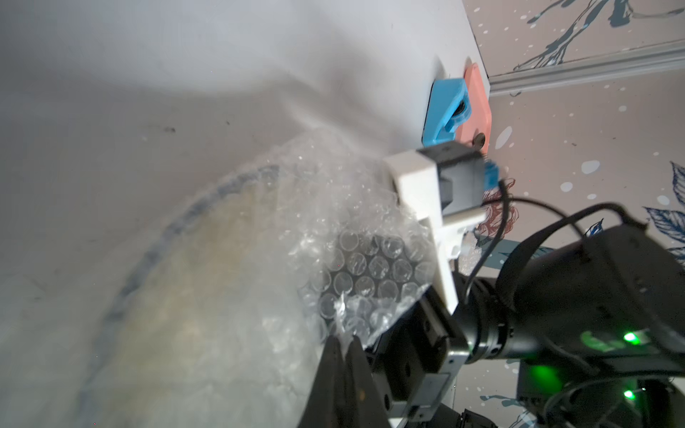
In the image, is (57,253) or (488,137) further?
(488,137)

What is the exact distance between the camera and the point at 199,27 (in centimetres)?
11.0

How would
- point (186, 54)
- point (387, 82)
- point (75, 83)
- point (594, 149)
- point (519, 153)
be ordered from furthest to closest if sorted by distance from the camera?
point (519, 153) → point (594, 149) → point (387, 82) → point (186, 54) → point (75, 83)

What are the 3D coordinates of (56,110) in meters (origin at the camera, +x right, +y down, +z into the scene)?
(-0.097, -0.032, 0.082)

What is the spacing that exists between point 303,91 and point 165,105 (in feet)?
0.272

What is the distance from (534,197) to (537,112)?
0.227 m

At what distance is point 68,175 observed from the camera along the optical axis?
0.086 meters

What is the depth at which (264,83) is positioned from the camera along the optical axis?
138 mm

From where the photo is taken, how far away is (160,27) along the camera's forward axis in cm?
9.9

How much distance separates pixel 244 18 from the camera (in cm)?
12.4

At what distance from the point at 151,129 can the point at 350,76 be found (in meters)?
0.147

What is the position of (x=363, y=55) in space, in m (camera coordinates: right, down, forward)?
(0.019, -0.125, 0.206)

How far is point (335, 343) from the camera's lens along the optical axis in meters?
0.086

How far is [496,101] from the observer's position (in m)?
0.750

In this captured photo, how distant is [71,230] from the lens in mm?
88

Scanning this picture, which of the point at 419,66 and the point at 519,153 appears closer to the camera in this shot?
the point at 419,66

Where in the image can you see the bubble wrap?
(355, 266)

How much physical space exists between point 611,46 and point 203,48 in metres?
0.879
